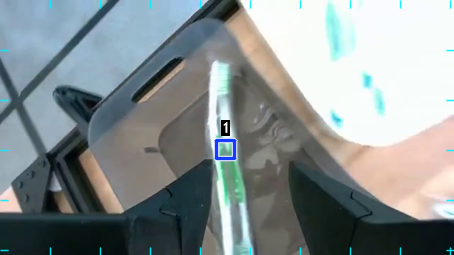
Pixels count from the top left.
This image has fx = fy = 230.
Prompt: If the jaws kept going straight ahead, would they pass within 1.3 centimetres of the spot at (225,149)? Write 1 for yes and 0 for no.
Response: 0

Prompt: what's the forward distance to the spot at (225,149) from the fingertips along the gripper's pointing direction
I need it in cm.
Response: 8.6 centimetres

